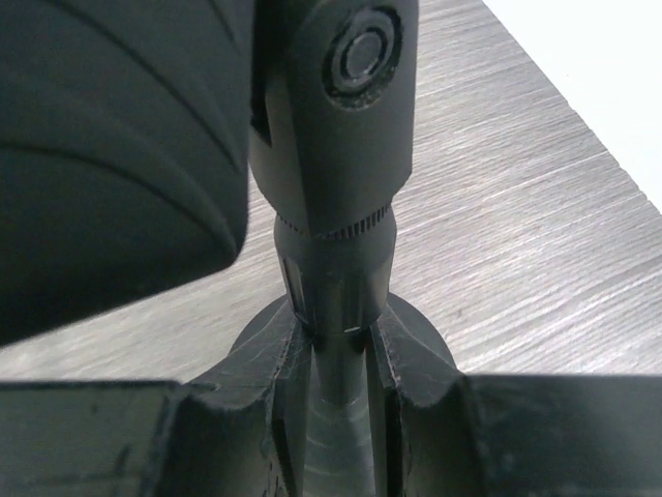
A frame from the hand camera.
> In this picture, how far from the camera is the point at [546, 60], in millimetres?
349
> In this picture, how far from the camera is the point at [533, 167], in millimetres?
302
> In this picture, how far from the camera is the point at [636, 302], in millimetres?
257
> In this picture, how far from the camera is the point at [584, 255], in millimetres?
271
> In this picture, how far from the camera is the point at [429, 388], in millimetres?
73
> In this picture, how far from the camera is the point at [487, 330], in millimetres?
250
